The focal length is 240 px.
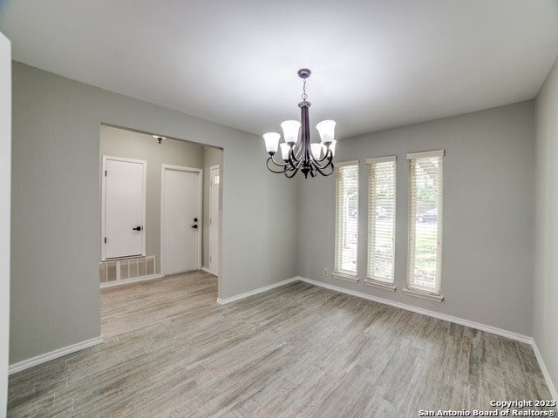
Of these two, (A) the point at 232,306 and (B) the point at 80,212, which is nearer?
(B) the point at 80,212

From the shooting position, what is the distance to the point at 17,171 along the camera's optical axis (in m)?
2.05

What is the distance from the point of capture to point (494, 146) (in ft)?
9.17

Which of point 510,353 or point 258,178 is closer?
point 510,353

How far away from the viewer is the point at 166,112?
2.97 meters

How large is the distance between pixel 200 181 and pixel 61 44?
11.7 ft

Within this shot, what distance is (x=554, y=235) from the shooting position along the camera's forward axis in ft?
6.33

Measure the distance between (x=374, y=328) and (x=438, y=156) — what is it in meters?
2.34

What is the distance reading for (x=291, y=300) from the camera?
3.74 metres

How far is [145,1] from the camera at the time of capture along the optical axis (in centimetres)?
141

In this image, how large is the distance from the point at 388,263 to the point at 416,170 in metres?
1.41

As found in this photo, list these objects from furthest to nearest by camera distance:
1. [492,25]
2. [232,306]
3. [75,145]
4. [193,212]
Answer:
1. [193,212]
2. [232,306]
3. [75,145]
4. [492,25]

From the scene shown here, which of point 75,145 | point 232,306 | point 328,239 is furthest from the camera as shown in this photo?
point 328,239

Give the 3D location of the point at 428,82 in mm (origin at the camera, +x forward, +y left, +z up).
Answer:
(2266, -1400, 1188)

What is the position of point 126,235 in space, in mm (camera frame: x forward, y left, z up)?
(4398, 2765, -483)

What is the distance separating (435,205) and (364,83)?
6.31ft

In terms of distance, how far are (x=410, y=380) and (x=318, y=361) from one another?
758 millimetres

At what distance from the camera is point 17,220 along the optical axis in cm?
204

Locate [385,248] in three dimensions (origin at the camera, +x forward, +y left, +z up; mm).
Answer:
(3658, -1615, -600)

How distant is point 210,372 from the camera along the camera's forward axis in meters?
2.09

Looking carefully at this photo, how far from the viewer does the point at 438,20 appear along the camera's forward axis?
152 cm

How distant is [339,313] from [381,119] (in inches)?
105

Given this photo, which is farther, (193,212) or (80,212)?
(193,212)
